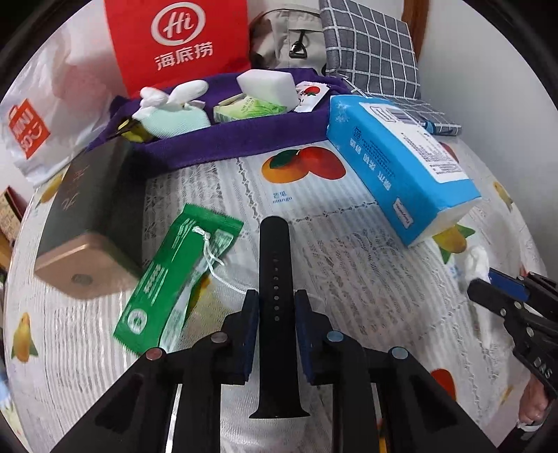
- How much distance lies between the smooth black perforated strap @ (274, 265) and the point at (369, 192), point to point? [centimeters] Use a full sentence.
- The point at (369, 192) lies at a distance from the smooth black perforated strap @ (274, 265) of about 11.9 centimeters.
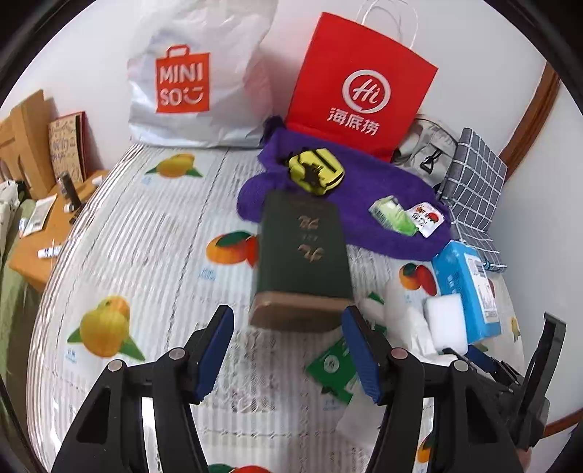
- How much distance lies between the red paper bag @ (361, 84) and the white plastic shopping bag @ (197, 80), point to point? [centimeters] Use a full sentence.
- The white plastic shopping bag @ (197, 80) lies at a distance from the red paper bag @ (361, 84) of about 25.5 centimeters.
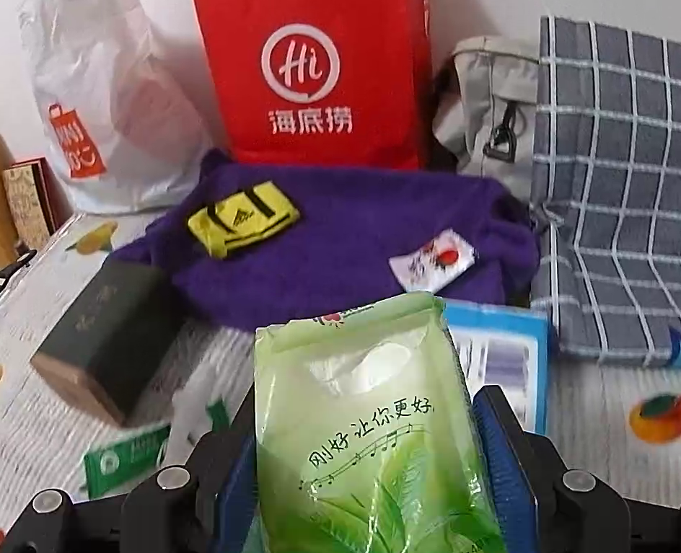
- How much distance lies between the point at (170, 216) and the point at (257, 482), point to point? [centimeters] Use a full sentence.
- The point at (257, 482) lies at a distance from the point at (170, 216) of about 40.9 centimeters.
